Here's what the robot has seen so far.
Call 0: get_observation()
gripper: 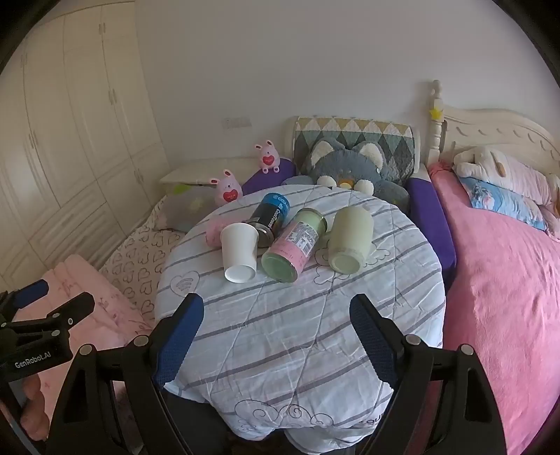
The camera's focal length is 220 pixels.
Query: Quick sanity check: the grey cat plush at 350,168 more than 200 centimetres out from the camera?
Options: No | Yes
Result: No
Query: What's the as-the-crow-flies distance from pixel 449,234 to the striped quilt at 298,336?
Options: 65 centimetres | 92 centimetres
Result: 65 centimetres
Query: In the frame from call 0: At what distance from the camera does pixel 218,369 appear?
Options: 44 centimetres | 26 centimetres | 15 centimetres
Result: 26 centimetres
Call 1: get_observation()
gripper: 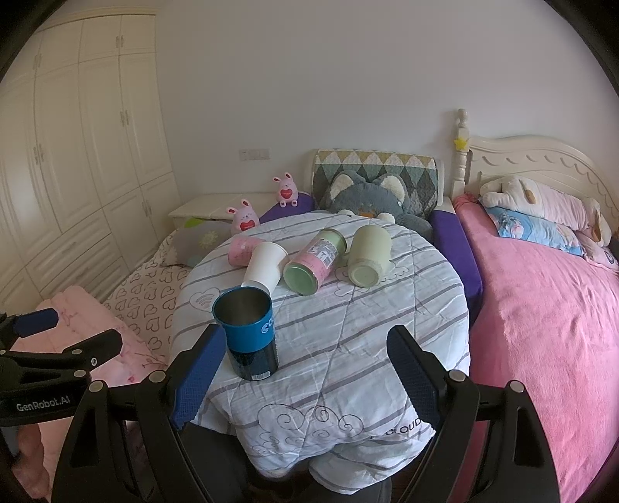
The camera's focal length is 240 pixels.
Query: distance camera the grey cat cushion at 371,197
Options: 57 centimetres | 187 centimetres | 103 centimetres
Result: 103 centimetres
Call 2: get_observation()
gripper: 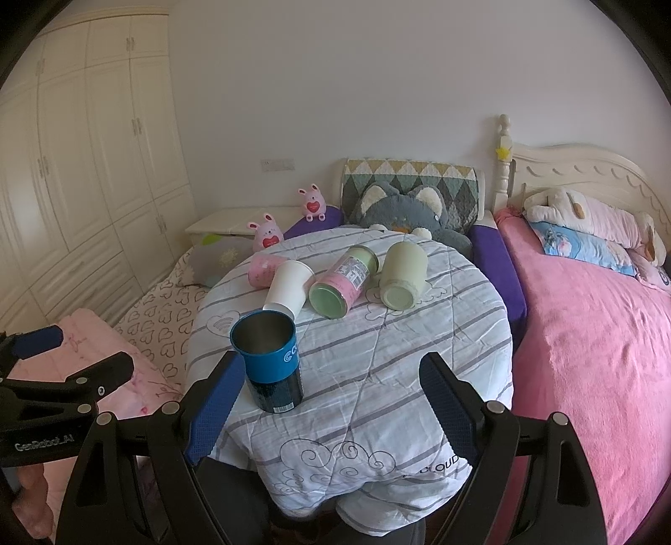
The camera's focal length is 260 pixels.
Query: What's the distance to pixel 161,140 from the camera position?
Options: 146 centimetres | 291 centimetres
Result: 146 centimetres
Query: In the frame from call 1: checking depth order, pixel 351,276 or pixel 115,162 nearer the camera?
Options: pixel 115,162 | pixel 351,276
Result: pixel 351,276
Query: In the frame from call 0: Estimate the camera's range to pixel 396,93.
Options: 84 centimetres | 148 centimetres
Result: 84 centimetres
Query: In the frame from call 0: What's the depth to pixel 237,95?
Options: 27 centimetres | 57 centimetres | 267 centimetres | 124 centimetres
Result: 124 centimetres
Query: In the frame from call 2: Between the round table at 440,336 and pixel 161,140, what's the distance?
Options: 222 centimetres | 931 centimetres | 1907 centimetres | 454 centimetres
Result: 222 centimetres
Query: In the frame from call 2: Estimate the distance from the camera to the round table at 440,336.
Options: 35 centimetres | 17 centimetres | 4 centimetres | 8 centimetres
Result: 35 centimetres
